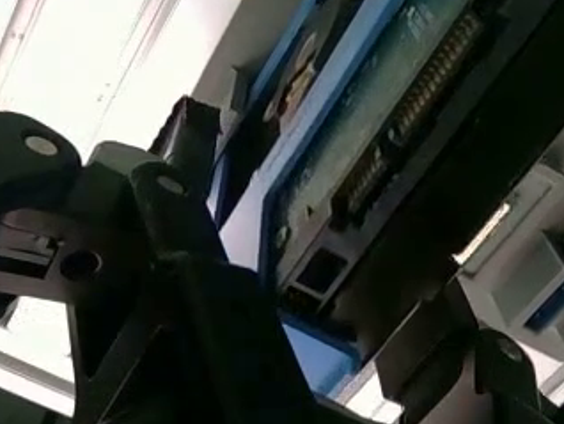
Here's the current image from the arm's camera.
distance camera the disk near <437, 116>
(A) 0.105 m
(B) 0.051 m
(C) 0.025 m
A
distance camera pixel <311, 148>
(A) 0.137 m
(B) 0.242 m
A
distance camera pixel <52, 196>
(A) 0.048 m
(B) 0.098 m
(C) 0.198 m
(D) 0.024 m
B
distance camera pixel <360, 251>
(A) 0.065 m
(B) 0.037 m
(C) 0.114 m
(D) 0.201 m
C
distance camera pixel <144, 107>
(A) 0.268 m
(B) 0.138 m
A
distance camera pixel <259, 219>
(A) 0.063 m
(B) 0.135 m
B
